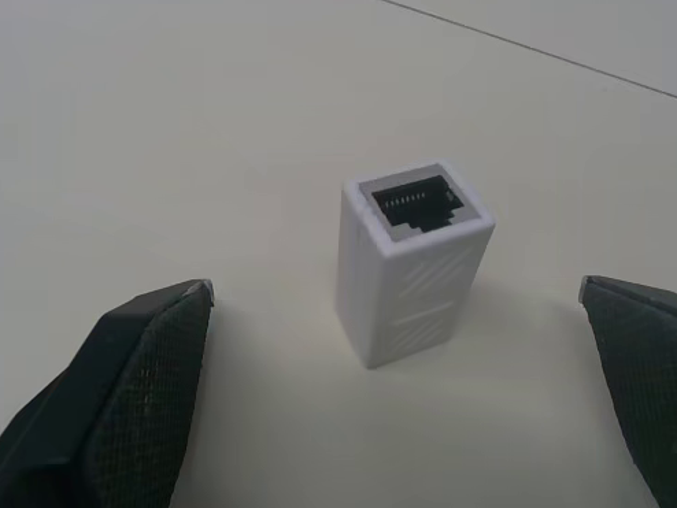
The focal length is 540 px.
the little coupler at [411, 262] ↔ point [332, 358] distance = 0.035 metres
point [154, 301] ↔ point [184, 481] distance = 0.034 metres
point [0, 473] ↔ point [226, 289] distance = 0.061 metres
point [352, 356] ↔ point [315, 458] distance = 0.021 metres
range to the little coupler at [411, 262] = 0.085 metres
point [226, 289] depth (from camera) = 0.114 metres
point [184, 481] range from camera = 0.093 metres
